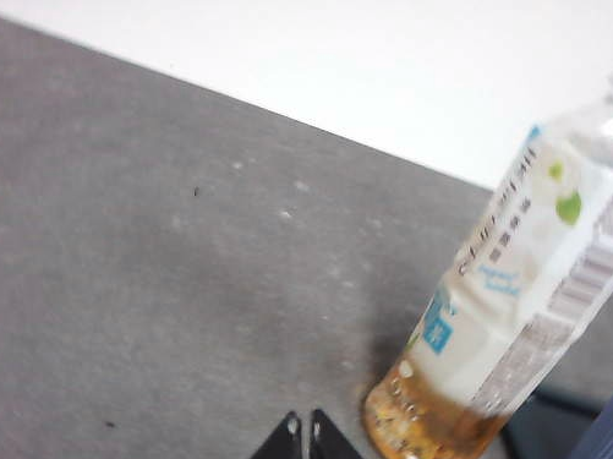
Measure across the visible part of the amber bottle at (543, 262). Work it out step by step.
Physical size ≈ 6.2 cm
Edges: (482, 218), (603, 306)
Size in the image = √((603 − 482)² + (306 − 218)²) = 150 px
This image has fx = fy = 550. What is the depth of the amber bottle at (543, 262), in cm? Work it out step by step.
Distance = focal length × physical size ÷ size in the image = 550 × 6.2 ÷ 150 = 22.7 cm
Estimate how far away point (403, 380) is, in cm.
28.9
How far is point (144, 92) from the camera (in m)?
0.60
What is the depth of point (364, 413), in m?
0.32
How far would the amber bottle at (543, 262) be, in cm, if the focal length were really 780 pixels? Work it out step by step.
Distance = focal length × physical size ÷ size in the image = 780 × 6.2 ÷ 150 = 32.2 cm
